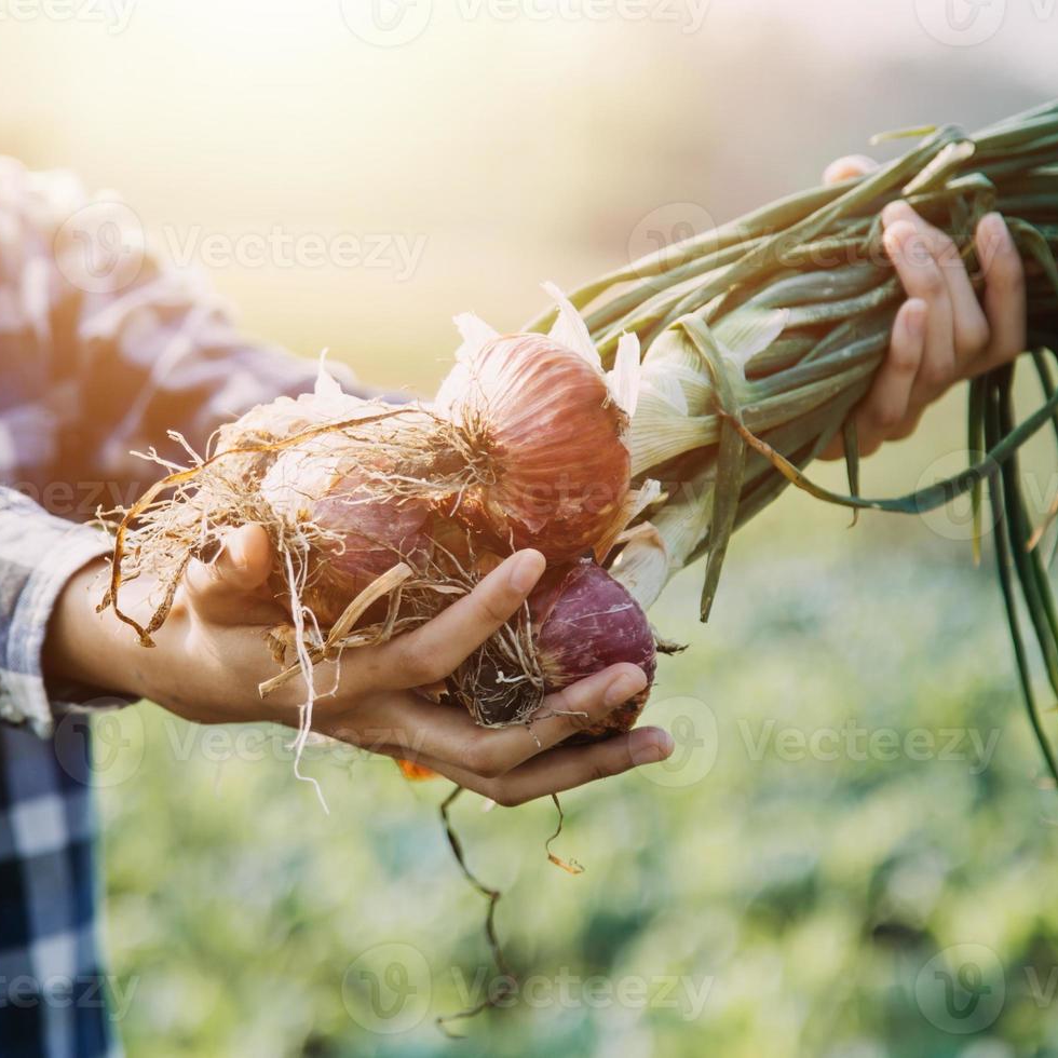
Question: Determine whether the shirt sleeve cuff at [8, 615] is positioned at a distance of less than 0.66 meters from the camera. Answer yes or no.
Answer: yes

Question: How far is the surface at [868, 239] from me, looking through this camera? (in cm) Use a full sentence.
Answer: Looking through the camera, the surface at [868, 239] is about 62.3 centimeters away.

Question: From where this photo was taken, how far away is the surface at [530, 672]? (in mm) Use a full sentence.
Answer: The camera sees the surface at [530, 672] at a depth of 482 millimeters.

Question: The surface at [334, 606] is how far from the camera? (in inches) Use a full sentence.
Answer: From the lens, the surface at [334, 606] is about 18.9 inches away.

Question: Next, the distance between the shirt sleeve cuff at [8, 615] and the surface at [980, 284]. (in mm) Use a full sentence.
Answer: A string stretched from the shirt sleeve cuff at [8, 615] to the surface at [980, 284] would measure 417 millimeters.

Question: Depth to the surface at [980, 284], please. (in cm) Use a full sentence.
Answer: From the lens, the surface at [980, 284] is about 63.4 centimeters away.

